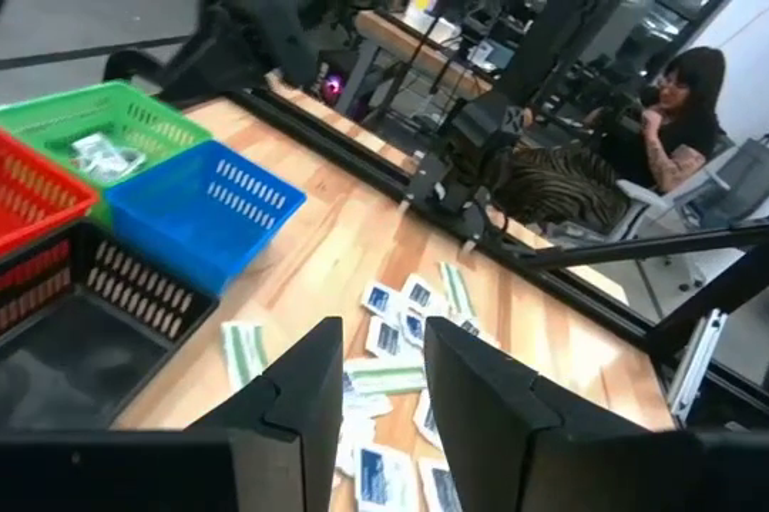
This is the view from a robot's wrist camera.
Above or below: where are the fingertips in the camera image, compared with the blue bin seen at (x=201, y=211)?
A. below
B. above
A
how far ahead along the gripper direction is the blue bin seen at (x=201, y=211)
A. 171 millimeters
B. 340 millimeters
B
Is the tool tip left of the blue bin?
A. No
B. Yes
A
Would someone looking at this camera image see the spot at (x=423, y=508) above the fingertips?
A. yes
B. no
B
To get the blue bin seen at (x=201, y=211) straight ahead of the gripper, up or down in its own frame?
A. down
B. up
A
